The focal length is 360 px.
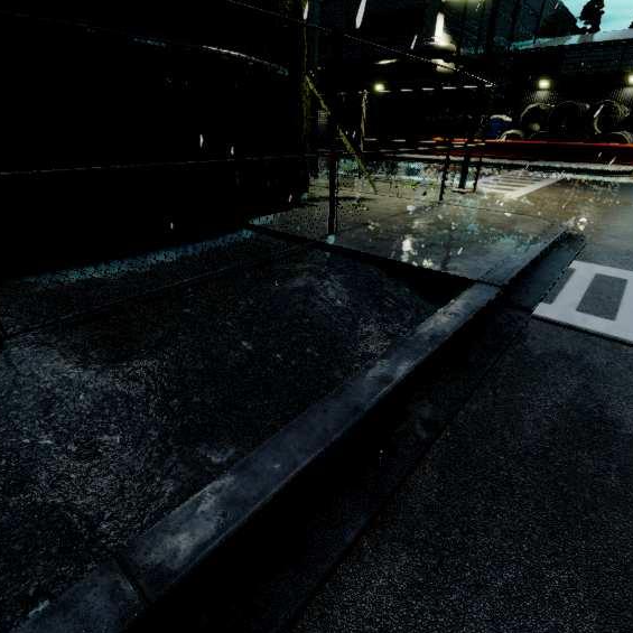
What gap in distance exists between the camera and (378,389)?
2670 mm

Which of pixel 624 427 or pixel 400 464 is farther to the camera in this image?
pixel 624 427

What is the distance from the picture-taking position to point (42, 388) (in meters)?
2.95

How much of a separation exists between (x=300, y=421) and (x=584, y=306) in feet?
14.4

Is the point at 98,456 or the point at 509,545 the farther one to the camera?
the point at 98,456

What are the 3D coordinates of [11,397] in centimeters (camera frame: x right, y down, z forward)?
(-239, 64, 286)

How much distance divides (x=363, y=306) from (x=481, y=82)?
34.0ft

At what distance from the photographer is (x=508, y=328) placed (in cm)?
396

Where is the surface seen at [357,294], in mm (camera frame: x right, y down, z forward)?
(584, -299, 4974)

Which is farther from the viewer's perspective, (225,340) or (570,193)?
(570,193)

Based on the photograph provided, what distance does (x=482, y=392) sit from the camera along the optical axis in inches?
121

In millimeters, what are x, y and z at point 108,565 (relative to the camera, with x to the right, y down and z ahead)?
(-925, 1111, 1573)

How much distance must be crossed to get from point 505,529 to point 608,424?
1.48 metres

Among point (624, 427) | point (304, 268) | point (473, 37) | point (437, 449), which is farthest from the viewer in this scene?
point (473, 37)

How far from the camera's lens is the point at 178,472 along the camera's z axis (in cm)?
254

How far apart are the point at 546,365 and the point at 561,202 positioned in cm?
1091

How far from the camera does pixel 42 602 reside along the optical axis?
180cm

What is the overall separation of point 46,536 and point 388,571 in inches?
77.2

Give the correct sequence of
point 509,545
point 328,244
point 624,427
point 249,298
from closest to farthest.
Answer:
point 509,545
point 624,427
point 249,298
point 328,244

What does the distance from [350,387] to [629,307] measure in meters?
4.37

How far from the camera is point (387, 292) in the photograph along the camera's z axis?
518 cm

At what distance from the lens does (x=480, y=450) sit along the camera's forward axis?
2.50m

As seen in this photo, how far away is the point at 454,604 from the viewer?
5.45 feet
